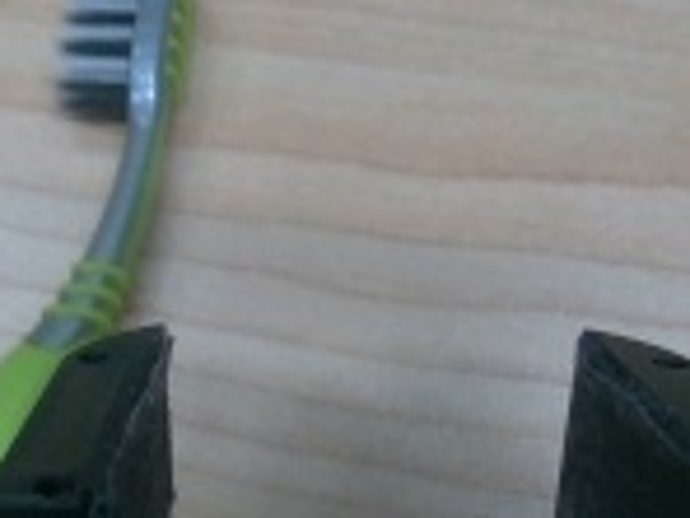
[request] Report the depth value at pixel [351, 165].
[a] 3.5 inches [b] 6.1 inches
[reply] [b] 6.1 inches
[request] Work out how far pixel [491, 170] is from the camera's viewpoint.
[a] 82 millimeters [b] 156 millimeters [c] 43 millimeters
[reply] [b] 156 millimeters
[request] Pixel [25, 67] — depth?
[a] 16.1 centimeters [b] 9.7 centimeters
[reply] [a] 16.1 centimeters
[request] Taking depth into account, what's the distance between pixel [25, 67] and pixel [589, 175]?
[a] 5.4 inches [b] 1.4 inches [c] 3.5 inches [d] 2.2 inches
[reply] [c] 3.5 inches
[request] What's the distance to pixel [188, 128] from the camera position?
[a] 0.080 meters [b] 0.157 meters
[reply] [b] 0.157 meters
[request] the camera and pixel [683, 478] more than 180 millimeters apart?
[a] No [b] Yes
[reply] [a] No
